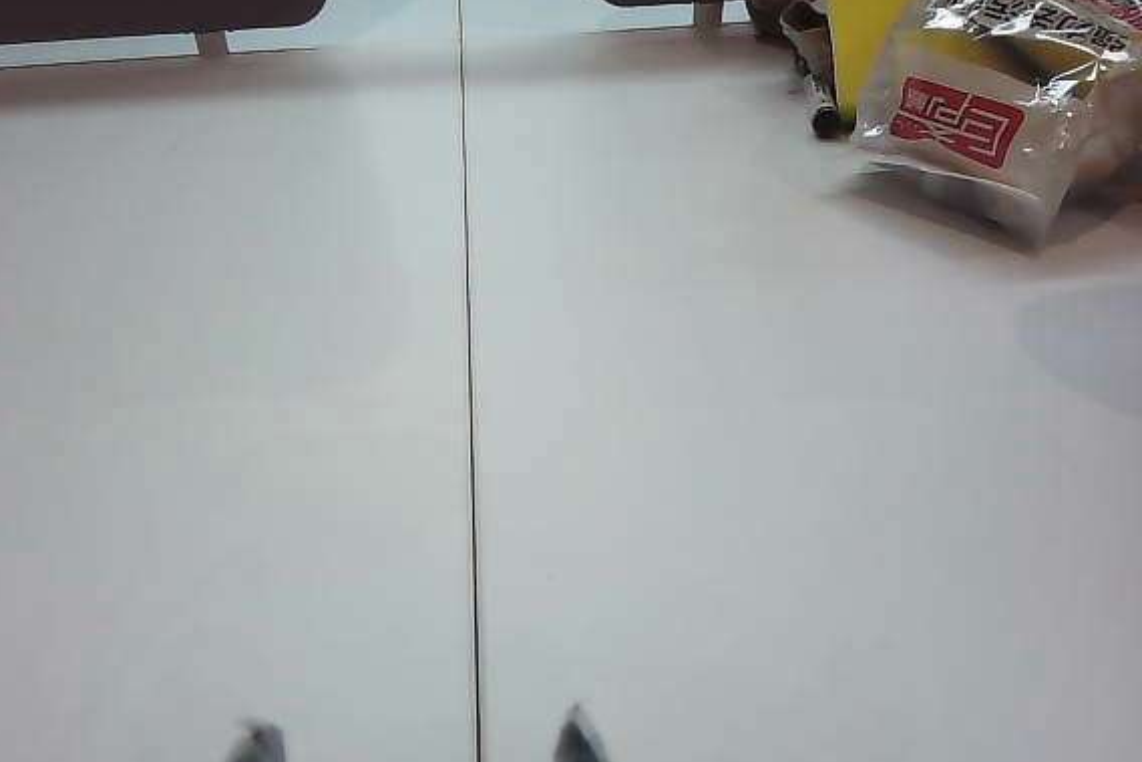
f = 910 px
- Compared to 0.048 m, is the logo at (966, 123) wider?
= no
- How far is the logo at (966, 123) from me, looking through this camera? Measure in m. Digits only.
= 0.422
